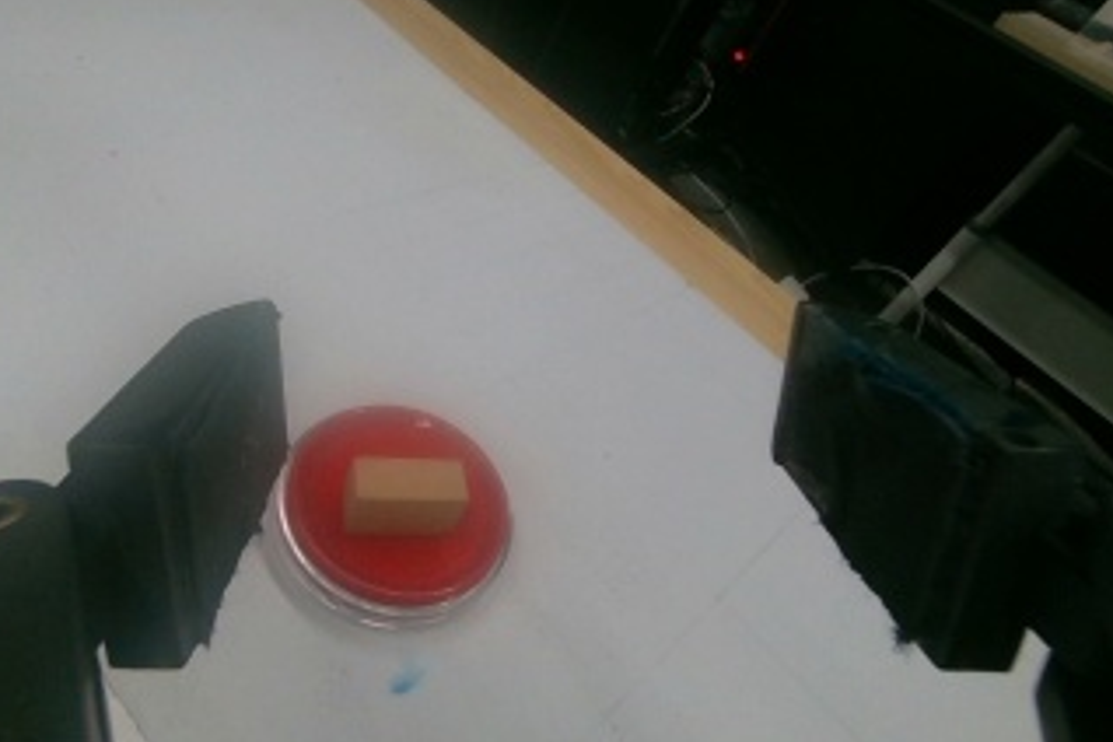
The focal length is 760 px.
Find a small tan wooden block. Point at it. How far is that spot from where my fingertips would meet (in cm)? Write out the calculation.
Where the fingertips would meet: at (530, 387), depth ≈ 11.2 cm
Small tan wooden block: at (407, 491), depth ≈ 23.0 cm
Forward = object depth - fingertip depth = 23.0 - 11.2 = 11.8 cm
Right of the fingertips ≈ -2.8 cm
Down from the fingertips ≈ 4.0 cm
Distance = √(forward² + right² + down²) = √(11.8² + (-2.8)² + 4.0²) = 12.8 cm
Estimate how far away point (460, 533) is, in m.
0.251
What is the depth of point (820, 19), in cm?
163.4
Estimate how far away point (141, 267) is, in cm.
30.8
